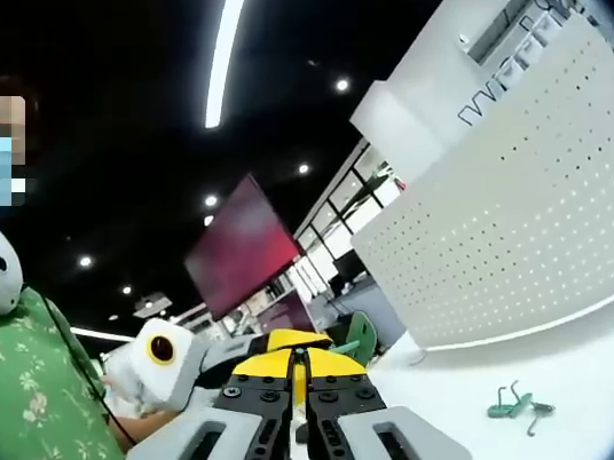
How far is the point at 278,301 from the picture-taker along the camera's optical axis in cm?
96.5

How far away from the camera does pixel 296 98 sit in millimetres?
2775

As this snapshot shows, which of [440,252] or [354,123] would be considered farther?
[354,123]

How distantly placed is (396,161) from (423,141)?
47.0 centimetres

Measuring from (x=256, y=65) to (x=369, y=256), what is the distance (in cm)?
241.8

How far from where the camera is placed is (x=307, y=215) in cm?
570.0

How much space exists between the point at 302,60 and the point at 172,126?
161.9cm

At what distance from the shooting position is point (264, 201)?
801mm

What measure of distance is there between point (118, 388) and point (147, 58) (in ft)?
7.526

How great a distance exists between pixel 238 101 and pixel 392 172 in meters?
2.547

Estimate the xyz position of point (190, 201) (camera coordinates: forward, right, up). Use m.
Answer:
(3.227, -1.687, 0.419)

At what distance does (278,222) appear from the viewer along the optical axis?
2.566ft

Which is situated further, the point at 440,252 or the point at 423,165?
the point at 423,165

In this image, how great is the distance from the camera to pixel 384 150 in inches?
111.16

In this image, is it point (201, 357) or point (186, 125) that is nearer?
point (201, 357)

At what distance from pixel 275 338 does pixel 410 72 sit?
3158mm

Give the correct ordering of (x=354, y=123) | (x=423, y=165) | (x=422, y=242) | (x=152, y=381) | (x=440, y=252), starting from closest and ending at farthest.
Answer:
(x=152, y=381), (x=440, y=252), (x=422, y=242), (x=423, y=165), (x=354, y=123)

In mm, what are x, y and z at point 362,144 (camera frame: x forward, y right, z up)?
(4005, 981, 1503)

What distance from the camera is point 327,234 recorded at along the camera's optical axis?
540.4 centimetres

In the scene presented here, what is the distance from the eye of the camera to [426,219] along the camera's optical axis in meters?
0.410

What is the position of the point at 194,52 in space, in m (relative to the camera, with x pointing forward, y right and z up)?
(1.535, -0.975, 1.591)

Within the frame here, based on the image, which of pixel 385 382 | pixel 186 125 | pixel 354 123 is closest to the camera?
pixel 385 382

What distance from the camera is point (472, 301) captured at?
1.242 ft
